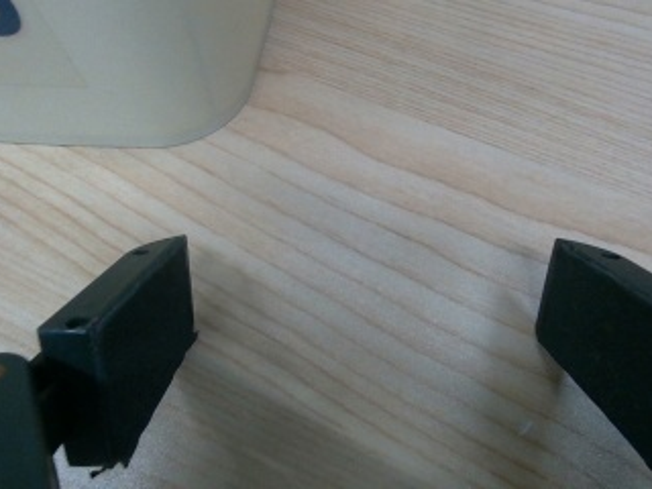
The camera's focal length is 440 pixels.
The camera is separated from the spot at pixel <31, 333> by 13.6 centimetres.
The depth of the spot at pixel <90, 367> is 6.6 centimetres.
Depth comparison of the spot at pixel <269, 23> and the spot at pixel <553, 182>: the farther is the spot at pixel <269, 23>.
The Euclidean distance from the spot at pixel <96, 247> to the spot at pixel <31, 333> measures 3.2 centimetres.
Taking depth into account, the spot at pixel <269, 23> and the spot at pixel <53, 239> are 11.3 centimetres apart.
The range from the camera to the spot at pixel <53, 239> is 14.8 centimetres.
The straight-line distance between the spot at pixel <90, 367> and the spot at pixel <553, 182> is 14.4 centimetres.
